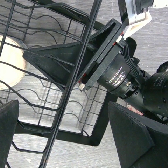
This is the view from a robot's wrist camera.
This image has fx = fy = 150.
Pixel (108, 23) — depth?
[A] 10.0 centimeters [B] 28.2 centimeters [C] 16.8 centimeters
C
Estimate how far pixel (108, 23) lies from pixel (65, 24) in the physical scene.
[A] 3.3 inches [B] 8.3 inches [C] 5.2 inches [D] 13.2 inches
B
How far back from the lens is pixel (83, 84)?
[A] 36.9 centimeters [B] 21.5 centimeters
B
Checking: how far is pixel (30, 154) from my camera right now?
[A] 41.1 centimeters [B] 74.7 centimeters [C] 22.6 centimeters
A
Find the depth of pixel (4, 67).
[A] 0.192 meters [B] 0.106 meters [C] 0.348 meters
A
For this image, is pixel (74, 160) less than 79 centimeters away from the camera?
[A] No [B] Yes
B
